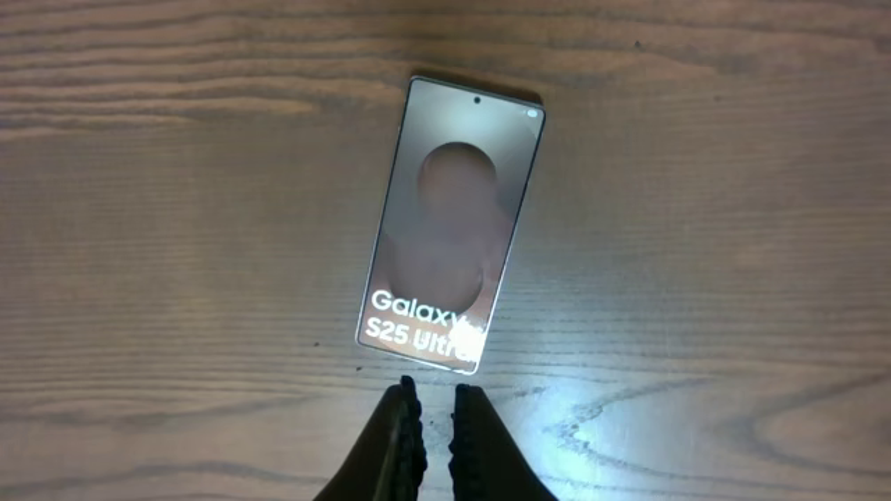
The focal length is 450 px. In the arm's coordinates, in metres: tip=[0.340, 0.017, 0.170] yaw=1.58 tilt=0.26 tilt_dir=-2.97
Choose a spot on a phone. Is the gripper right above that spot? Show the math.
Phone: pixel (471, 130)
Where the gripper would land: (459, 251)
Gap right in the image ~ 0.005 m
Gap up in the image ~ 0.068 m
Image right, in the arm's axes = (cos(yaw), sin(yaw)) = (cos(1.58), sin(1.58)) = (-0.009, 1.000)
Image up, in the arm's axes = (-sin(yaw), cos(yaw)) = (-1.000, -0.009)
Move = gap right * image right + gap up * image up = 0.005 * (-0.009, 1.000) + 0.068 * (-1.000, -0.009) = (-0.068, 0.004) m
Goal = tip + move = (0.340, 0.017) + (-0.068, 0.004) = (0.272, 0.021) m
Length of the move = sqrt((-0.068)**2 + 0.004**2) = 0.068 m
Lined up (within 0.02 m)? 0.068 >= 0.02, so no
